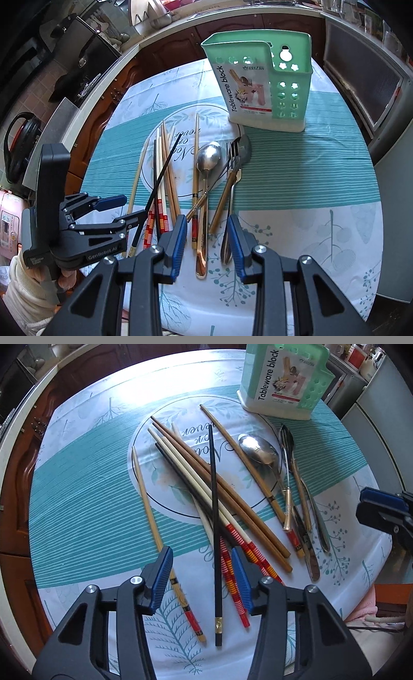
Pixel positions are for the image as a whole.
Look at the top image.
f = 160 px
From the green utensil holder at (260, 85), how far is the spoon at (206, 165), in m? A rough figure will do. About 0.13 m.
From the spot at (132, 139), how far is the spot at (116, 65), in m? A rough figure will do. About 0.53 m.
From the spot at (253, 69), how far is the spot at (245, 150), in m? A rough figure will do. About 0.11 m.
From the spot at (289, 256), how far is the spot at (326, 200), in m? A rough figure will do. About 0.09 m.
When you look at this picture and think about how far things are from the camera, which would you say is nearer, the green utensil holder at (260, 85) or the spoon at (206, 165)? The green utensil holder.
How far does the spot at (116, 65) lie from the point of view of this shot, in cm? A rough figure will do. About 51 cm.
